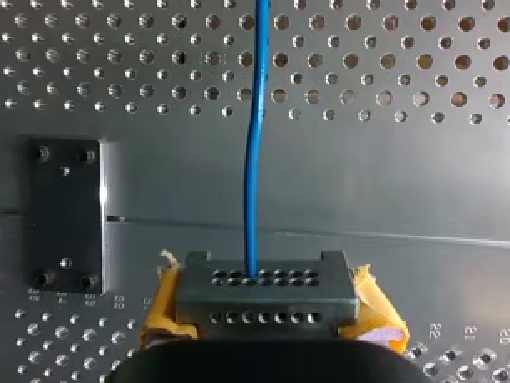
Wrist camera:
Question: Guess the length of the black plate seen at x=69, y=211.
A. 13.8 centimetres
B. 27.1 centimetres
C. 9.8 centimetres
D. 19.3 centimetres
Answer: C.

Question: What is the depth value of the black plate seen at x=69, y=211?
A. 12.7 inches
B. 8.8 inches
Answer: A.

